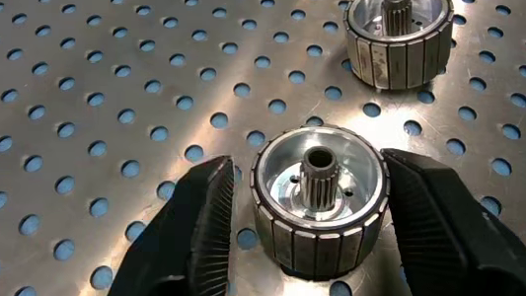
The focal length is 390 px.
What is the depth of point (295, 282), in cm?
10.7
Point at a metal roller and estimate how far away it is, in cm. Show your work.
Location: (319, 199)
Edges: (316, 126), (327, 277)
Apparent span = √((327 - 316)² + (277 - 126)²) = 151 px
Real span ≈ 4.1 cm
Distance = focal length × real span / apparent span = 390 × 4.1 / 151 = 10.6 cm
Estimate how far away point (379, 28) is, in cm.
13.8
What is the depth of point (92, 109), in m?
0.14
